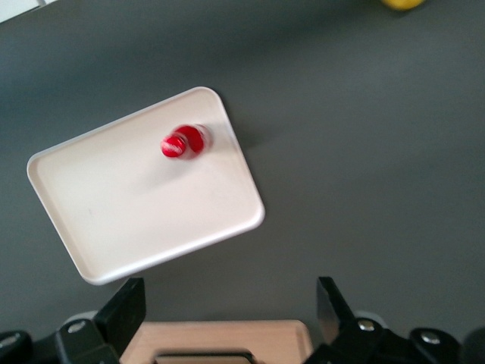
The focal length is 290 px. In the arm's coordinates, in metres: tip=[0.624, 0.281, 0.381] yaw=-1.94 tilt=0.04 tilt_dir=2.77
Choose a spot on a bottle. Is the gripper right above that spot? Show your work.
Bottle: at (187, 140)
Where the gripper would land: (241, 177)
Error right in the picture ≈ -0.075 m
Error up in the picture ≈ 0.070 m
Picture right, in the arm's axes = (cos(yaw), sin(yaw)) = (cos(-1.94), sin(-1.94)) = (-0.361, -0.933)
Picture up, in the arm's axes = (-sin(yaw), cos(yaw)) = (0.933, -0.361)
Move = error right * picture right + error up * picture up = -0.075 * (-0.361, -0.933) + 0.070 * (0.933, -0.361) = (0.092, 0.045) m
New position = tip + move = (0.624, 0.281) + (0.092, 0.045) = (0.716, 0.326) m
Length of the move = sqrt(0.092^2 + 0.045^2) = 0.102 m
Lined up (within 0.02 m)? 0.102 >= 0.02, so no
